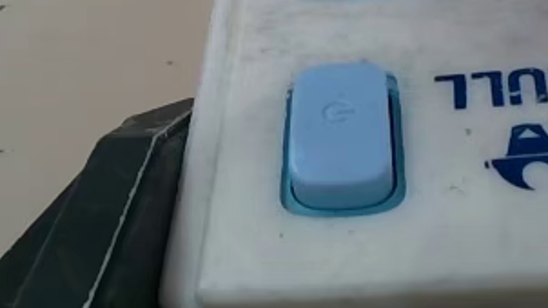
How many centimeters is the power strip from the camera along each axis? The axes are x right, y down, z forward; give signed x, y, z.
[0.8, 1.4, 6.8]
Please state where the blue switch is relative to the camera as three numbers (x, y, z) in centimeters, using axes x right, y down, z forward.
[-0.3, 1.0, 6.9]
